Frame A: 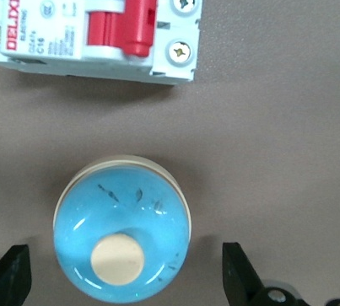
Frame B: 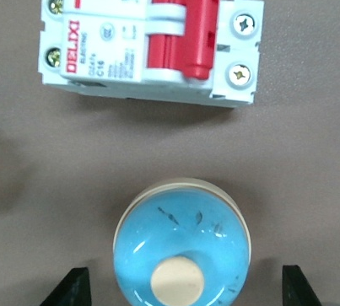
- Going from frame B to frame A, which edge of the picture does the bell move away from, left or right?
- right
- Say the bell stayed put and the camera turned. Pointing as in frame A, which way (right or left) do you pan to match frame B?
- left
